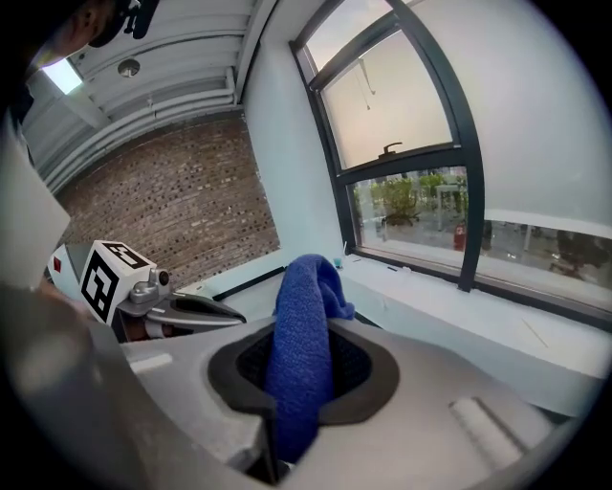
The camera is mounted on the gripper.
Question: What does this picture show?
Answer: A wide-angle view from a gripper holding a blue cloth in a room with a large window and a brick wall.

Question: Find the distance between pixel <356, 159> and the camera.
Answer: About 94.2cm

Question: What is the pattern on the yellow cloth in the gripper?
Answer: The cloth is blue, and it looks plain.

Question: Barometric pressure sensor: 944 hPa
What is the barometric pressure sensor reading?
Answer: 944 hPa

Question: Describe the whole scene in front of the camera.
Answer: A gripper in the foreground holds a fuzzy blue cloth inside a room with a brick wall and a dark-framed window. To the left is another gripper-like device with black and white square markers on a white box, and part of a person shows at the upper left. Plants and other things can be seen through the window.

